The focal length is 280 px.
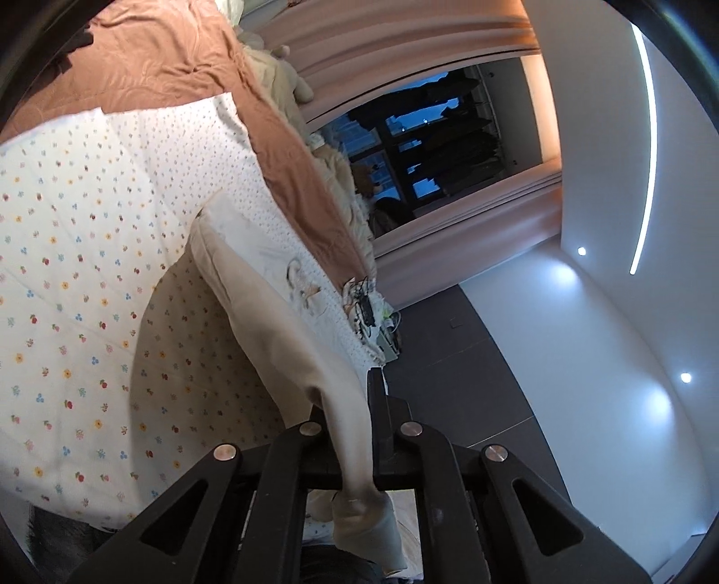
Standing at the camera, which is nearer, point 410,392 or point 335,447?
point 335,447

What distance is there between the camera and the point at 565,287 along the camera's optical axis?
73.68 inches

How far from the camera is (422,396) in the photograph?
1805mm

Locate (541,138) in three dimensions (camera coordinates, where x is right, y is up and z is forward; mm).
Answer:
(1466, 1320, 1542)

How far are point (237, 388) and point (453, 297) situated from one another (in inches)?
85.78

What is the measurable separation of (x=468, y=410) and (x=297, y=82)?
2.224m

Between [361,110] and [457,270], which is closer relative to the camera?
[361,110]

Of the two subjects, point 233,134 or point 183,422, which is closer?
point 183,422

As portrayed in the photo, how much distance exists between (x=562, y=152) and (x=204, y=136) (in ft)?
7.398

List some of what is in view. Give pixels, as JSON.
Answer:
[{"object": "jacket", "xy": [269, 306]}, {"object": "bed", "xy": [67, 270]}]

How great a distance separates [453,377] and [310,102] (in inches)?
78.02

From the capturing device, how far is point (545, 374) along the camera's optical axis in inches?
60.58

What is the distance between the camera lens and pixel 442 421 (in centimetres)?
163.4

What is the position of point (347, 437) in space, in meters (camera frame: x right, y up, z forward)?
(-0.003, -0.038, 0.074)

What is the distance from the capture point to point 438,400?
5.726 ft

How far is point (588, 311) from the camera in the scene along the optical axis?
5.411ft

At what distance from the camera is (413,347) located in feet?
6.858

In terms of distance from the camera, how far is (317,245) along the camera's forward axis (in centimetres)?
100.5
